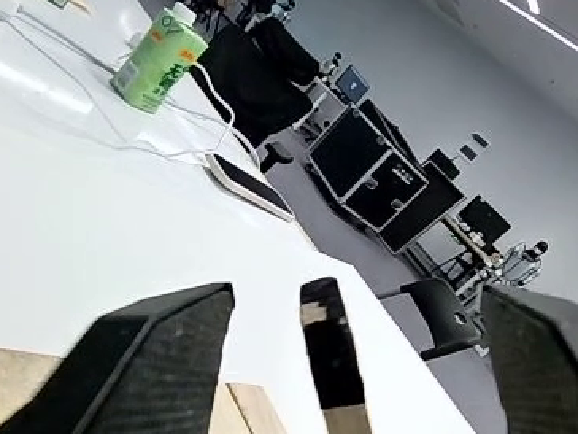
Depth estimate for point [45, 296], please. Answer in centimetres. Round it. I'd say 31 centimetres.
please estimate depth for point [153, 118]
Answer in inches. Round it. Maybe 28 inches.
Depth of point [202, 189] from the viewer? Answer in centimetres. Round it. I'd say 63 centimetres.
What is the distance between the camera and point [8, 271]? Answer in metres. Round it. Roughly 0.30 metres from the viewpoint.
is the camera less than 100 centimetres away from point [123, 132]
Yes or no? Yes.
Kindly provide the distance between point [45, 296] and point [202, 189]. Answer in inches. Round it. I'd say 13 inches.
